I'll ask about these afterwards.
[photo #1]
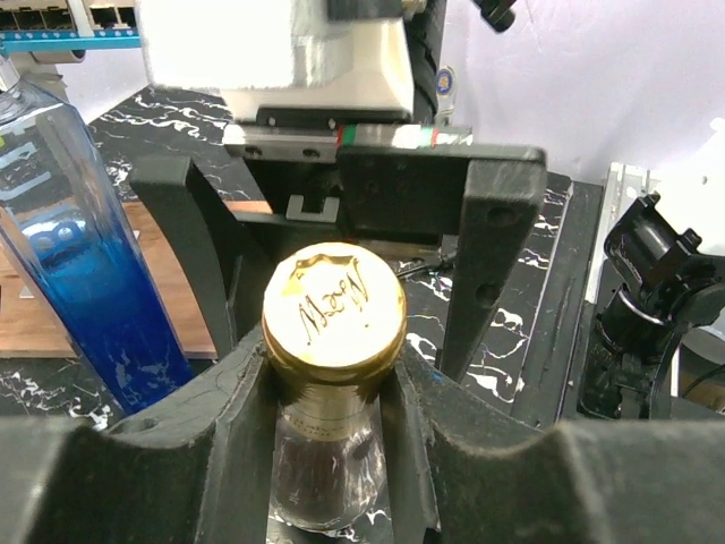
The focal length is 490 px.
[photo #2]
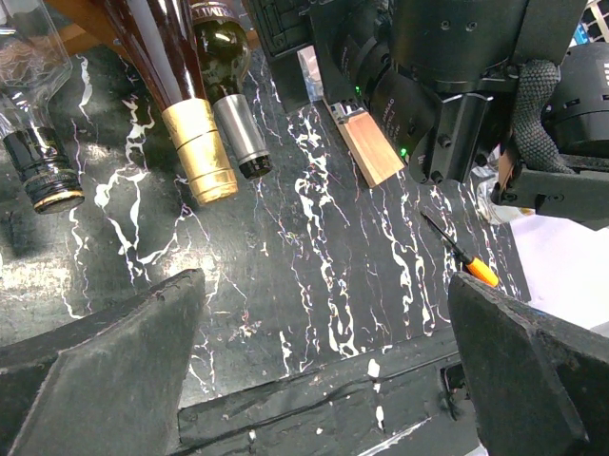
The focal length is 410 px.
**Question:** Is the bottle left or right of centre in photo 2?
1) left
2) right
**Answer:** 1

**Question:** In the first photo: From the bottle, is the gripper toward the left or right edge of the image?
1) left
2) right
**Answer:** 2

